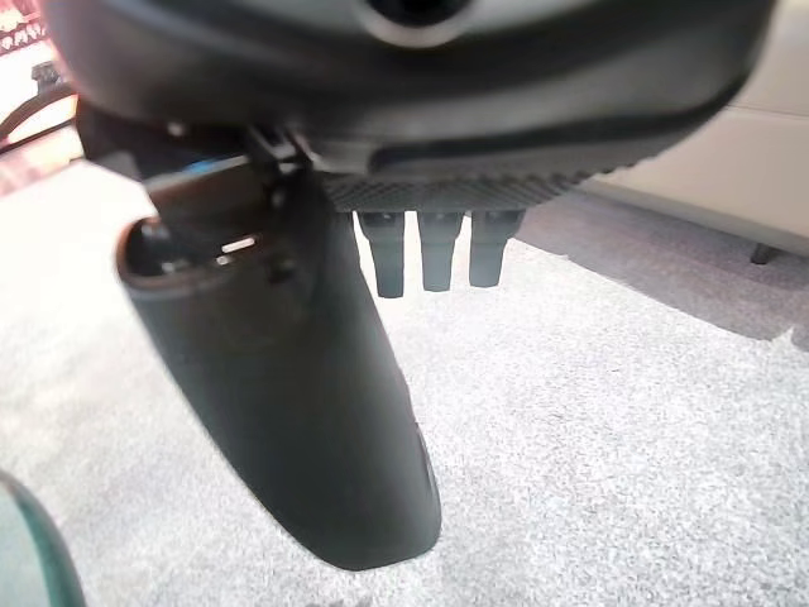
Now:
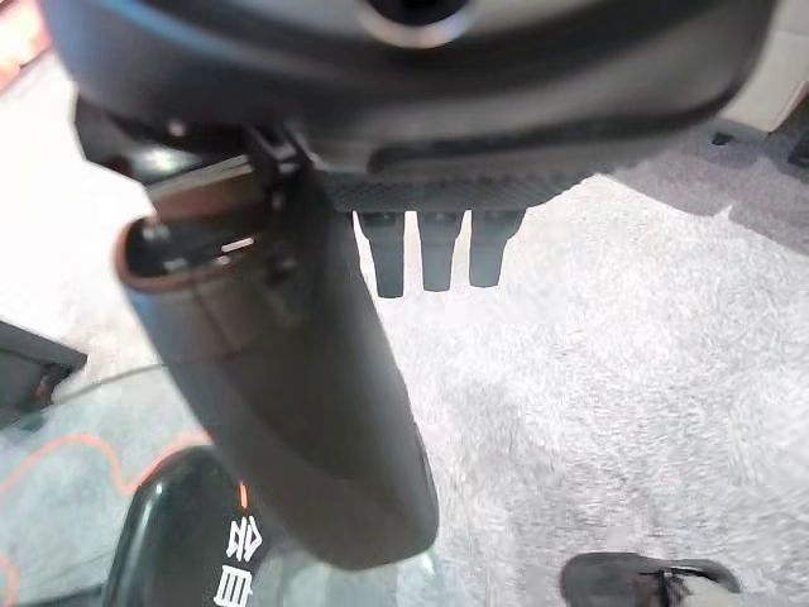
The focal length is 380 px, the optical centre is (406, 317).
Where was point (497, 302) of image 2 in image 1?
[496, 421]
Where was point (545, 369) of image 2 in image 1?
[565, 533]
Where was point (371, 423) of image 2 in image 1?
on the gripper
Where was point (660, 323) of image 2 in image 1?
[732, 477]
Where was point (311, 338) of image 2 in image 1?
on the gripper
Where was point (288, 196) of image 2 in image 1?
on the gripper
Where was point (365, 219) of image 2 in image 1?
on the gripper
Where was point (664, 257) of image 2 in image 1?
[720, 384]
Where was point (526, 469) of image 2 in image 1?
out of view
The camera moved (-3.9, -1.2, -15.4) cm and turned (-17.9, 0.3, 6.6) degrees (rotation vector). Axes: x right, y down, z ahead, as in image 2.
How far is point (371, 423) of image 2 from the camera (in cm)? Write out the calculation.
Match in image 1: it moves with the camera, so can't triangulate
Depth by eye ≈ 7.3 cm
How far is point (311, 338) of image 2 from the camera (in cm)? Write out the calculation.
Match in image 1: it moves with the camera, so can't triangulate
Depth by eye ≈ 6.0 cm
